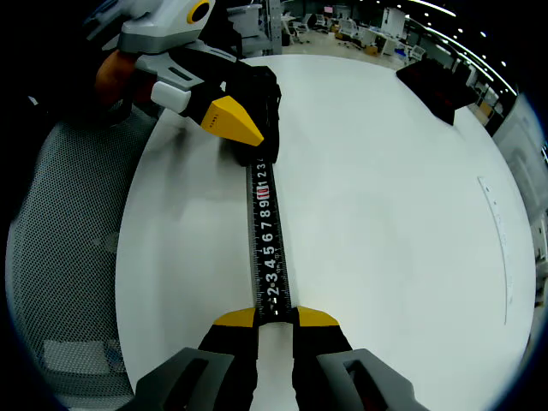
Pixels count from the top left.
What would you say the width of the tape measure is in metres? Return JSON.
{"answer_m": 0.022}
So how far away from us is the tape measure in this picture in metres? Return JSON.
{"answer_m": 0.117}
